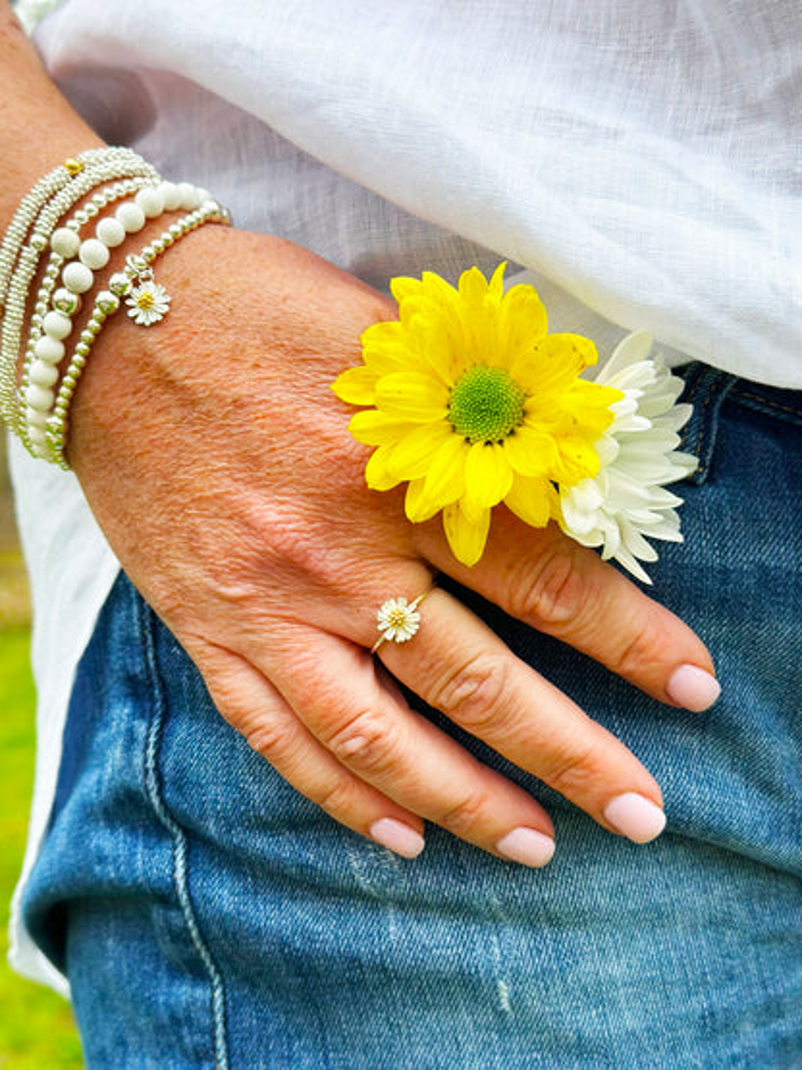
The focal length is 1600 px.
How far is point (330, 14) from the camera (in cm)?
35.0
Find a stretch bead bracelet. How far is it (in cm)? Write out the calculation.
Location: (105, 307)
Edge pixels: (31, 452), (205, 201)
Apparent span = √((205 − 31)² + (452 − 201)²) = 305 px
Actual span ≈ 6.6 cm
Depth = focal length × actual span / apparent span = 1600 × 6.6 / 305 = 34.6 cm
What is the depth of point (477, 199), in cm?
33.0
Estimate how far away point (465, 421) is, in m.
0.32
